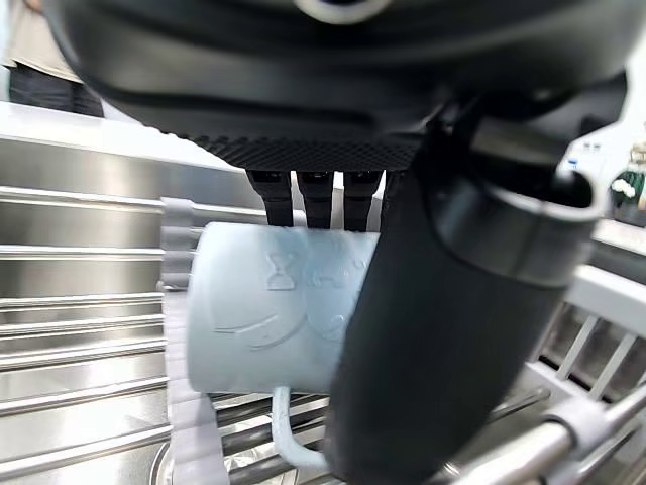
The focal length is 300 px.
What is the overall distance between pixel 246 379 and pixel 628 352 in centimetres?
18.5

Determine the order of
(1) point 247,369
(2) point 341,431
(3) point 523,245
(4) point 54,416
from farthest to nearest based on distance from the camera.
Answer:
(4) point 54,416, (1) point 247,369, (2) point 341,431, (3) point 523,245

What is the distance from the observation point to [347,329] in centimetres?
6.6

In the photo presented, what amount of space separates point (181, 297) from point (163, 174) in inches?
6.35

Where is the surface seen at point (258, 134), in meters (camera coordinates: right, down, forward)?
(-0.015, -0.023, 0.058)

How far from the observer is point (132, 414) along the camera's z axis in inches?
5.55

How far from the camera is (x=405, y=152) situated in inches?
2.47

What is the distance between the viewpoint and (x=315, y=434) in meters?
0.112

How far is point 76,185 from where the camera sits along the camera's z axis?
24.8cm

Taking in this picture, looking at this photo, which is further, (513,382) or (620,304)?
(620,304)

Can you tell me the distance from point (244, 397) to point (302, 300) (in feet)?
0.172

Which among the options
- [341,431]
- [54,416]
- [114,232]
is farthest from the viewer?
[114,232]

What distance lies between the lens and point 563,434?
54mm

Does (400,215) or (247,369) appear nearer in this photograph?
(400,215)

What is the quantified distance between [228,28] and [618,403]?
0.108 m

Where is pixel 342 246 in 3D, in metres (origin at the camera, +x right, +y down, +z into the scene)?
(0.002, -0.004, 0.099)

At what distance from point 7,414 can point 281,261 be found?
0.150m

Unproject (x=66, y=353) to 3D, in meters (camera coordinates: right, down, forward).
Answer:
(-0.151, 0.053, 0.167)

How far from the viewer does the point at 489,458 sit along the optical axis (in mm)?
69

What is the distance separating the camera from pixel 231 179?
305mm

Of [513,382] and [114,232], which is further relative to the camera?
[114,232]

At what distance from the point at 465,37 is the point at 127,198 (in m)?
0.305

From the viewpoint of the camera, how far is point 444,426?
56 mm
